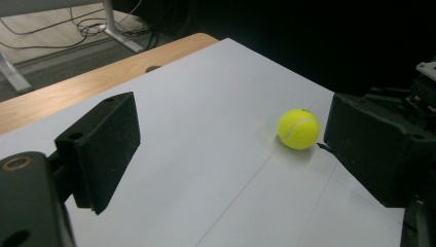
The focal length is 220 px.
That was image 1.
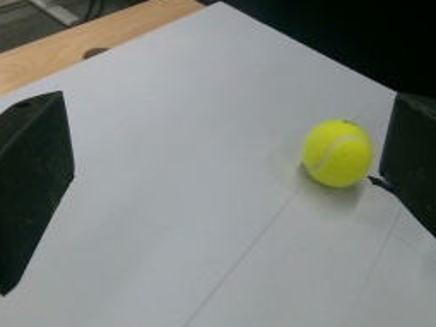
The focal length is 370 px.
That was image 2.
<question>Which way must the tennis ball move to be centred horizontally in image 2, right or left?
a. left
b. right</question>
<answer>a. left</answer>
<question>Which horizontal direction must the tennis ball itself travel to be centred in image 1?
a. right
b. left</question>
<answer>b. left</answer>
